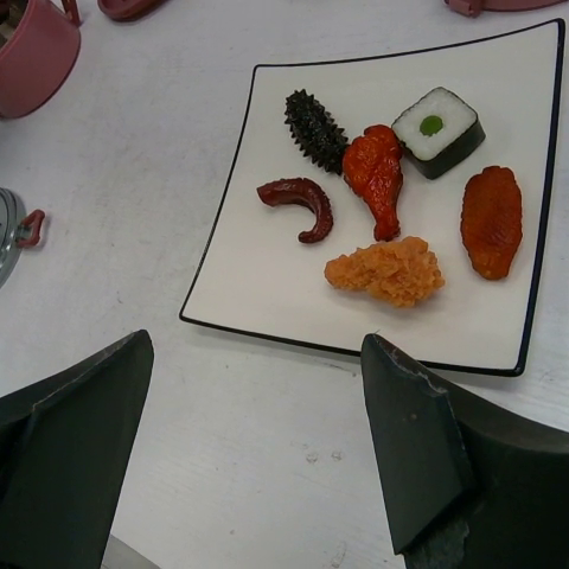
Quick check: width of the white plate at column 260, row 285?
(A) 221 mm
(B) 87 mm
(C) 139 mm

A

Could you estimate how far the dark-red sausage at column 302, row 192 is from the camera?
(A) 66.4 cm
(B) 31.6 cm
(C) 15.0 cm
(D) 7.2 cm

B

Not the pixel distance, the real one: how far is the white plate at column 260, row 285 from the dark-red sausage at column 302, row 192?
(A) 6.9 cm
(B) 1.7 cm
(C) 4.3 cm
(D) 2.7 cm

A

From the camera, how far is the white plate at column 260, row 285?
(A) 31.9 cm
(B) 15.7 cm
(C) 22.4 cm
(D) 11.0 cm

A

